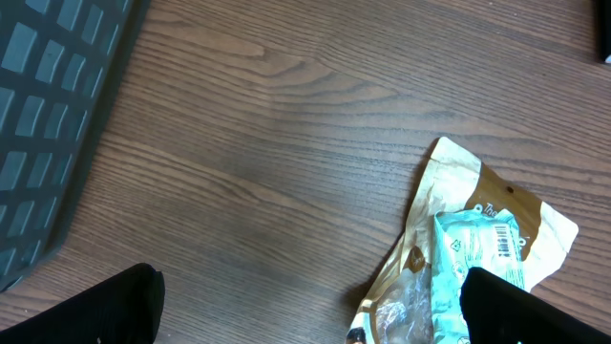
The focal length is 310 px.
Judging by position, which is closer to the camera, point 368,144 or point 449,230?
point 449,230

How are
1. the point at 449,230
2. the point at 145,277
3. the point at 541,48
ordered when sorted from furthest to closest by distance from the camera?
1. the point at 541,48
2. the point at 449,230
3. the point at 145,277

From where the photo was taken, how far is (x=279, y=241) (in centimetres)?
29.0

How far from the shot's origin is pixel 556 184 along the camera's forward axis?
0.936 feet

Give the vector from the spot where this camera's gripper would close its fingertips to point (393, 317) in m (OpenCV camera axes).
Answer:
(0.071, 0.083, 0.154)

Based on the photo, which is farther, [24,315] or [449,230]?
[24,315]

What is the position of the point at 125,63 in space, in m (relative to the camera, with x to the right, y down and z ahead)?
(-0.171, -0.103, 0.289)

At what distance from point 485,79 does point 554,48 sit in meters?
0.071

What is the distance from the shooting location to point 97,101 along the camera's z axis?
258mm

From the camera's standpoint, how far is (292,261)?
289 millimetres

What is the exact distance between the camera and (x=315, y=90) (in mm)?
290

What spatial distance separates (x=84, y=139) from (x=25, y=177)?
0.061 m

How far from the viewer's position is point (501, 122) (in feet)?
0.941

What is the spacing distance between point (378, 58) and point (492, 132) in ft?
0.414

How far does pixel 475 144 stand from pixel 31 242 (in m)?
0.381

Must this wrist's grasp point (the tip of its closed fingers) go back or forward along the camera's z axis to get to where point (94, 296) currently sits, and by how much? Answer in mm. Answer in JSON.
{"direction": "back", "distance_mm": 25}

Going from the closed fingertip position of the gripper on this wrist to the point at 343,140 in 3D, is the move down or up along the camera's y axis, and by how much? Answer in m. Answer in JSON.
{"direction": "up", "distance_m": 0.063}

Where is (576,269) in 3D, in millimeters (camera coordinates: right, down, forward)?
(249, 90, 284)

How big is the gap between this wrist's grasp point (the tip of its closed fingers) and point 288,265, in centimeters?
20.2

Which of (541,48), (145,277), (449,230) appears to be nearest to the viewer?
(145,277)

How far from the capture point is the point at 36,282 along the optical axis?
294mm

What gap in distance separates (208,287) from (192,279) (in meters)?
0.017

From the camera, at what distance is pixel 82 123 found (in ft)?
0.807

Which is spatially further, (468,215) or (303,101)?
(303,101)

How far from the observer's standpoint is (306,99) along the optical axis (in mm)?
290

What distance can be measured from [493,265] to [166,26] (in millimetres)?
354

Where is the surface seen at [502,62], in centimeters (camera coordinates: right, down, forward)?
(18.3, -10.3, 28.7)
